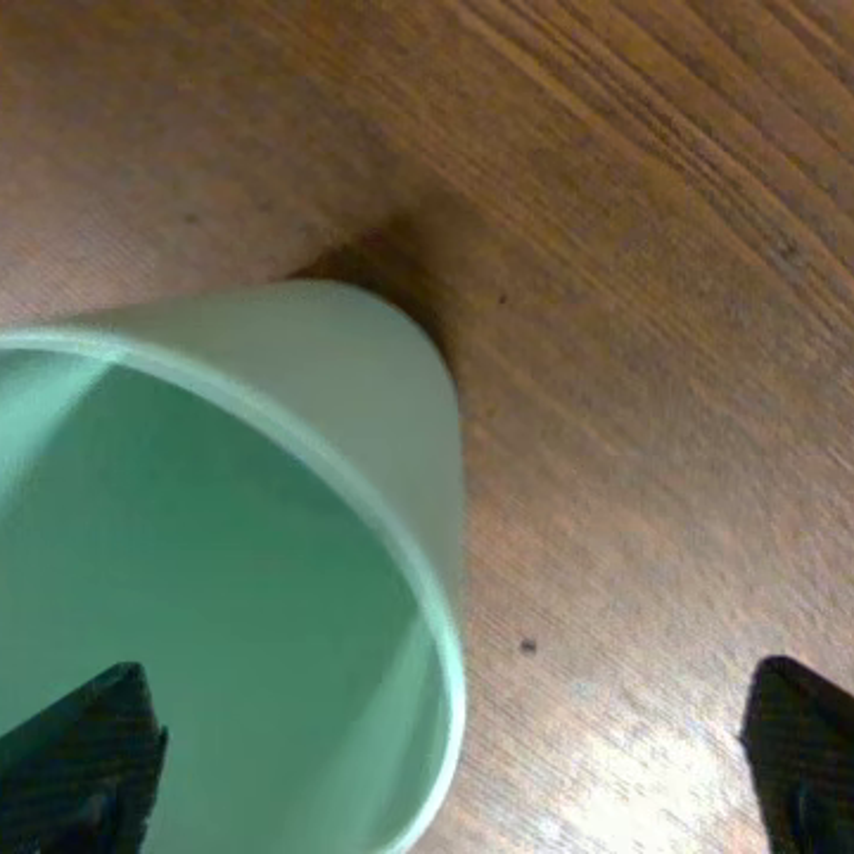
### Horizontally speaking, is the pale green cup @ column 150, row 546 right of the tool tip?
Nope.

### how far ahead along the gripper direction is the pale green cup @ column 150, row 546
Something like 0.047 metres.

